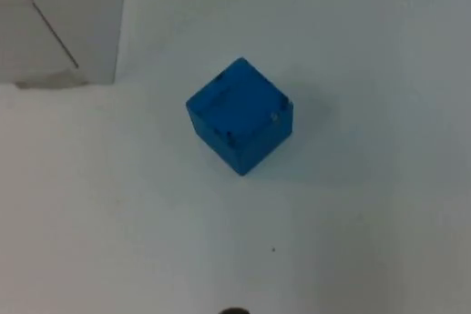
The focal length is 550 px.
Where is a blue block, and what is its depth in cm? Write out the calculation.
Pixel: (240, 114)
Opposite edges: (209, 82), (274, 147)
Size in pixels = sqrt((274 - 209)^2 + (147 - 82)^2) = 92 px
Physical size: about 6.3 cm
Distance = focal length * physical size / size in pixels = 550 * 6.3 / 92 = 37.7 cm
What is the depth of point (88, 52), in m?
0.369
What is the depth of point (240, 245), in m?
0.372
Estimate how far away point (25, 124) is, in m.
0.406
